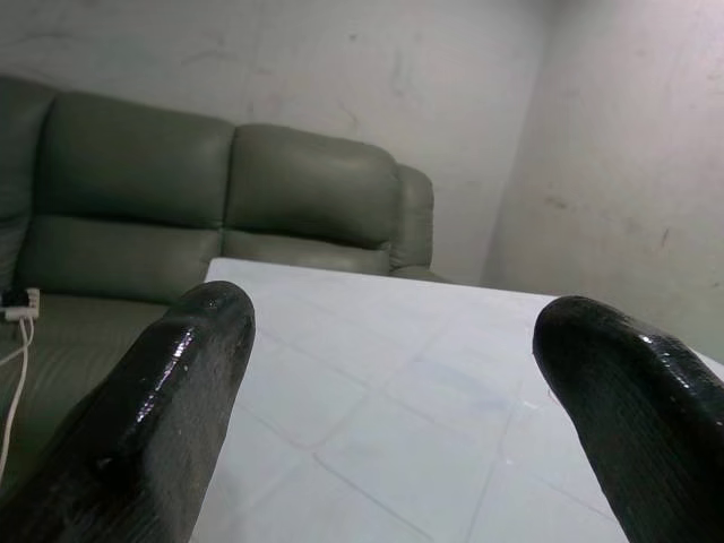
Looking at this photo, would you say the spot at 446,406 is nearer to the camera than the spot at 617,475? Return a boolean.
False

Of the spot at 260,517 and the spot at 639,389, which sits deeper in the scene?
spot at 260,517

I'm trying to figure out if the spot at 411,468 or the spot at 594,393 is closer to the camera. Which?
spot at 594,393

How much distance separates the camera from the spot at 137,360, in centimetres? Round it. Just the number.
7

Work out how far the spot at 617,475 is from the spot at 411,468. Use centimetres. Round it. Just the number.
26

